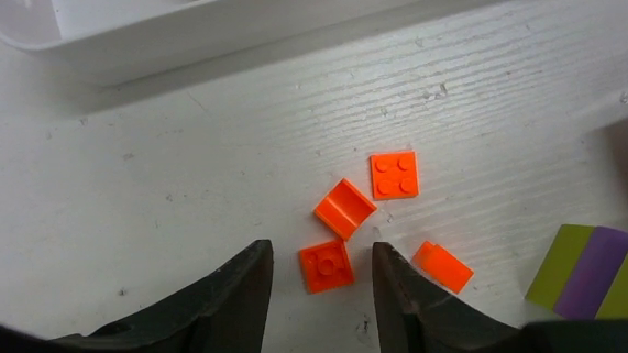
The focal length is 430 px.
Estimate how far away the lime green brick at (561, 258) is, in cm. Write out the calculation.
Actual size ≈ 3.0 cm
Opposite edges: (539, 303), (578, 226)
Apparent size = √((578 - 539)² + (303 - 226)²) = 86 px
Distance = focal length · actual size / apparent size = 430 · 3.0 / 86 = 15.0 cm
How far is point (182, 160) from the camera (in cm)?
15.3
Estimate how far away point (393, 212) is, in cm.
15.6
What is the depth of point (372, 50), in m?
0.156
